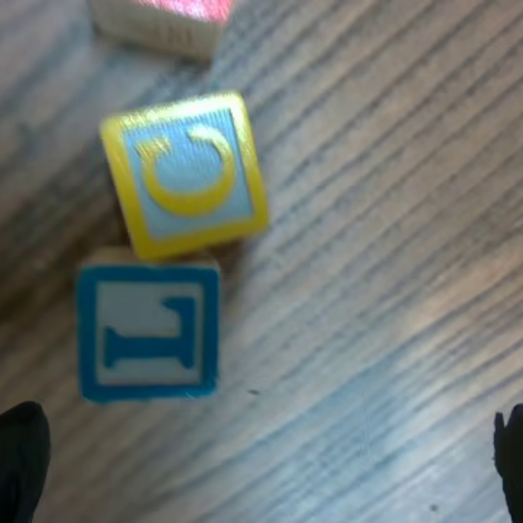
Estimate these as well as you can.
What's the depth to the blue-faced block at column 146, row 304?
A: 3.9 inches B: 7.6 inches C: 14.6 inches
A: 3.9 inches
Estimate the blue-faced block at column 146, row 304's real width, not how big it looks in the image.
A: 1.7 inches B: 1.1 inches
B: 1.1 inches
